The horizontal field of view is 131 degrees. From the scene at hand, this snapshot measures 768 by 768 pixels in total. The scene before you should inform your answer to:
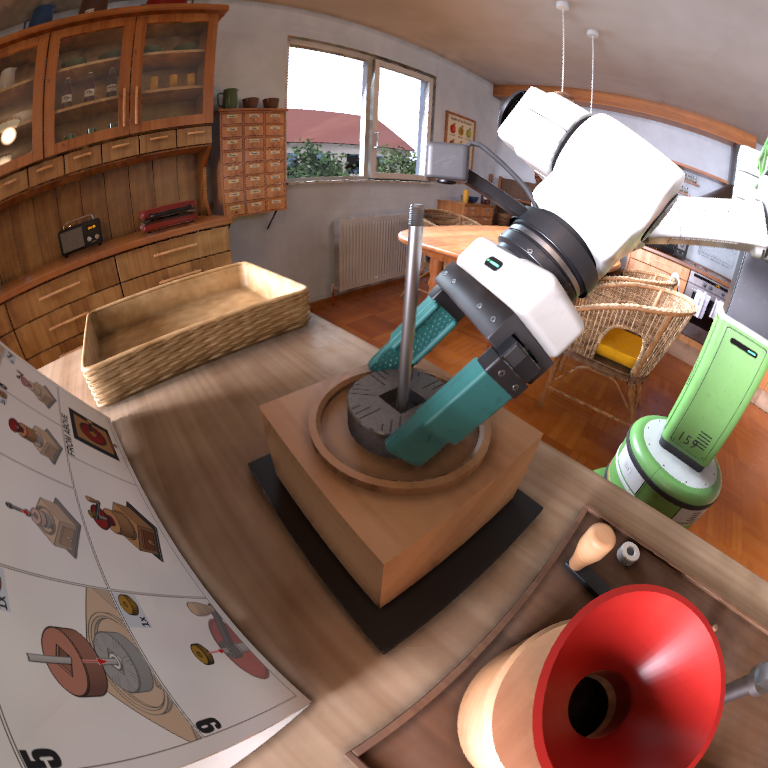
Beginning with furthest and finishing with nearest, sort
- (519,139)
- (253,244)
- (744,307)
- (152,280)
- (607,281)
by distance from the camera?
(253,244) → (607,281) → (152,280) → (744,307) → (519,139)

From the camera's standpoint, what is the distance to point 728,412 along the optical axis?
1.807 ft

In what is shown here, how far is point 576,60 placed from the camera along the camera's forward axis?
5.007ft

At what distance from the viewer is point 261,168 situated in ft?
5.396

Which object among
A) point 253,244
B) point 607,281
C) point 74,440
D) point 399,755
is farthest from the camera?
point 253,244

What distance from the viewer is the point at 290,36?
1.337m

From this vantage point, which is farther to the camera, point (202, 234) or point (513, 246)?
point (202, 234)

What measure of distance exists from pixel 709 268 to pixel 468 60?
3195 mm

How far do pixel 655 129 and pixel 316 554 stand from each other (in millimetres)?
4266

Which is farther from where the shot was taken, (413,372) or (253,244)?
(253,244)

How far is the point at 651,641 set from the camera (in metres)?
0.094

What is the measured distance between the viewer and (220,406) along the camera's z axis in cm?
39.7

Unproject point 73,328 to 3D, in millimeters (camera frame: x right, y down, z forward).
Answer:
(-1439, -257, 1070)

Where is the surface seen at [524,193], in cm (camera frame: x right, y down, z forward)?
(169.7, -230.1, 336.2)

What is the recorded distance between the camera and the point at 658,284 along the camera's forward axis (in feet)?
4.776

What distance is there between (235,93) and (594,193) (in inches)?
85.67

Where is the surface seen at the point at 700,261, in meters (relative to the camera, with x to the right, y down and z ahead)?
(3.243, -1.255, 2.183)

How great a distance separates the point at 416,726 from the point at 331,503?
164 mm

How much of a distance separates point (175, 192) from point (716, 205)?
7.493ft

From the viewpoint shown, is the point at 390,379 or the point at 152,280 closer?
the point at 390,379

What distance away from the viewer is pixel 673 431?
2.332 ft

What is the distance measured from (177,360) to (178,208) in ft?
4.372

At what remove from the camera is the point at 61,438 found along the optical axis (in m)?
0.205
